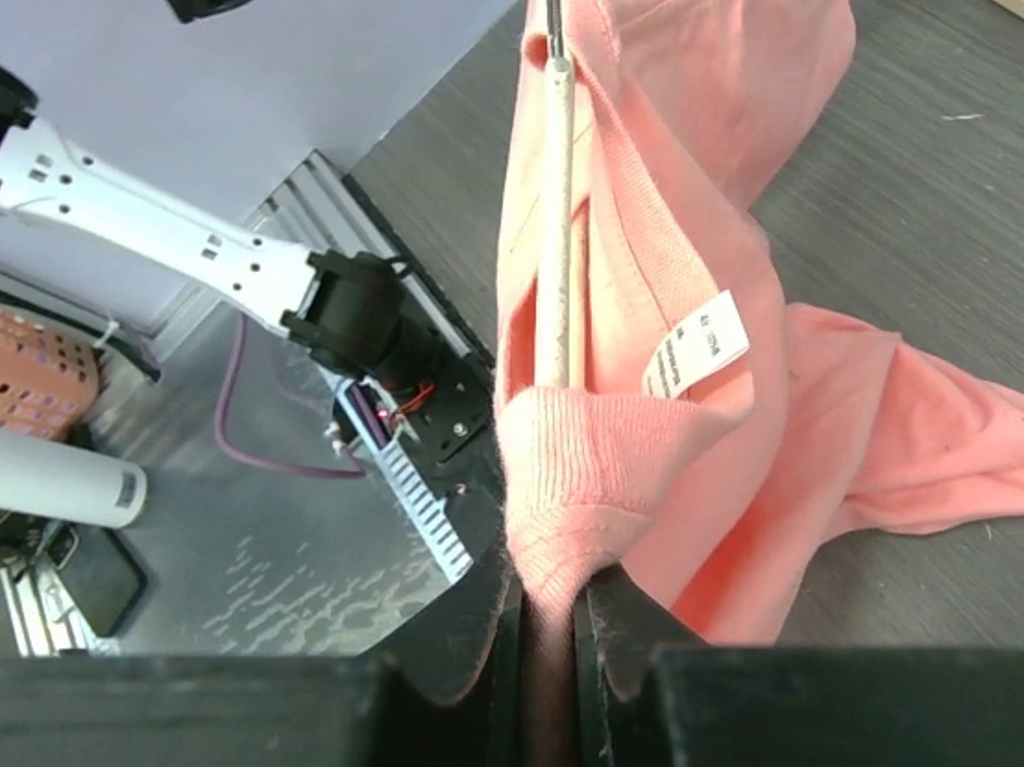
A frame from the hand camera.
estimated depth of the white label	6.6 in
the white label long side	1.1 in
